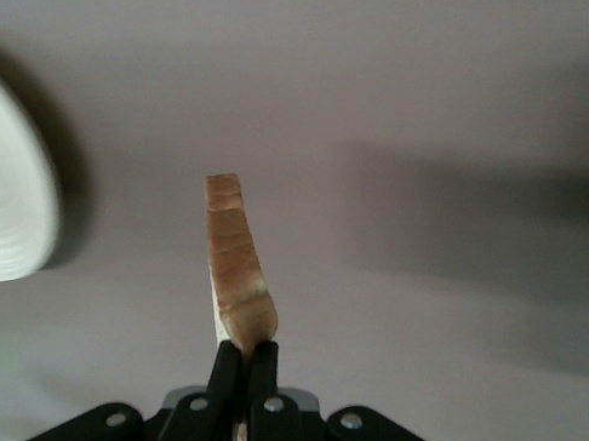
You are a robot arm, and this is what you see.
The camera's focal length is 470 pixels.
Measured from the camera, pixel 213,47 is 0.385 m away.
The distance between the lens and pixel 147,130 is 0.444 m.
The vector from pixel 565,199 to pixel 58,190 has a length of 0.495 m.
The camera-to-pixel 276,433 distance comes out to 0.107 m.
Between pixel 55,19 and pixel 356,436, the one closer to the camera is pixel 356,436.
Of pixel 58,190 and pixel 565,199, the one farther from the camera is pixel 58,190.
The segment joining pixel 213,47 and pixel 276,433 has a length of 0.345 m.
